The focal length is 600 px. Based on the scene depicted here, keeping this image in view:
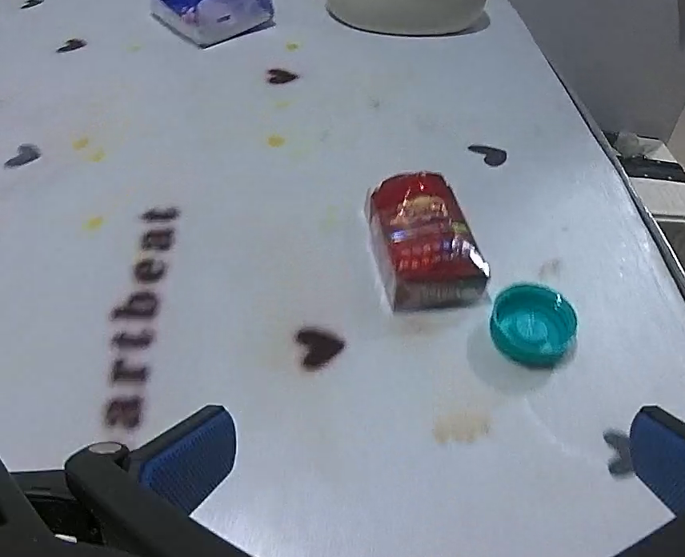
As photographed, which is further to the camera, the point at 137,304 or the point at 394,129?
the point at 394,129

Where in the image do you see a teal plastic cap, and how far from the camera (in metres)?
[534, 326], 0.326 metres

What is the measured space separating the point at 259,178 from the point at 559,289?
0.215 metres

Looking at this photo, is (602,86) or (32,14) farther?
(602,86)

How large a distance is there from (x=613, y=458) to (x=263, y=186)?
280mm

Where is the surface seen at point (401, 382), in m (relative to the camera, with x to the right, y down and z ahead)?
(0.030, 0.054, 0.306)

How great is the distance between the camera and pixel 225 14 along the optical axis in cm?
53.6

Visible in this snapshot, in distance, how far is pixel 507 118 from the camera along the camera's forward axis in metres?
0.492

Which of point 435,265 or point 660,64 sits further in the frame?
point 660,64

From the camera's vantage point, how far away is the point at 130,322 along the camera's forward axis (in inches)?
12.64

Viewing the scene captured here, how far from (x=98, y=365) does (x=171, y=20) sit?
1.315 ft

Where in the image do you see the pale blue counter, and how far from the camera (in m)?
(34, 250), 0.352 m

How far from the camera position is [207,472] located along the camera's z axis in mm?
125

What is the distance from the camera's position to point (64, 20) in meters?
0.587

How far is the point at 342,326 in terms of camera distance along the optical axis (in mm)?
329

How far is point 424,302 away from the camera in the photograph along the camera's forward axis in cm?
33.8

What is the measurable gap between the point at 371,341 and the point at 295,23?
1.348 ft

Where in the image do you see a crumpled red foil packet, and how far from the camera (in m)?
(428, 242), 0.341 m

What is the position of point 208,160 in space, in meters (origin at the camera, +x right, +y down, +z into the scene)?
(-0.099, -0.085, 0.422)

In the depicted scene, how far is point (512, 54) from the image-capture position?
58.5cm
